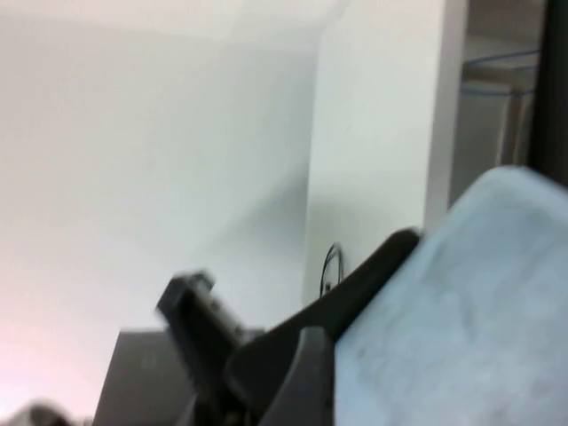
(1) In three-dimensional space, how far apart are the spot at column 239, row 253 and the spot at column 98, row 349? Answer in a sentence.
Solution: Between the spot at column 239, row 253 and the spot at column 98, row 349, the distance is 354 millimeters.
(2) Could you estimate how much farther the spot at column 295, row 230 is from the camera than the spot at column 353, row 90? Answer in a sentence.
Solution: Relative to the spot at column 353, row 90, the spot at column 295, row 230 is further back by 293 millimeters.
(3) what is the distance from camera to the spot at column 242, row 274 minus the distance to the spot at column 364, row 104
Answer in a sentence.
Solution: The spot at column 242, row 274 is more remote from the camera than the spot at column 364, row 104 by 323 millimeters.
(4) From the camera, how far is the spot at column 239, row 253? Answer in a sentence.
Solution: In camera coordinates, the spot at column 239, row 253 has a depth of 1171 millimeters.
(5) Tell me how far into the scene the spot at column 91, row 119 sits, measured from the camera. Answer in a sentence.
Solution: The spot at column 91, row 119 is at a depth of 1080 millimeters.
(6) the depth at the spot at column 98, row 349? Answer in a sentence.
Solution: By my estimate, the spot at column 98, row 349 is 1132 millimeters from the camera.
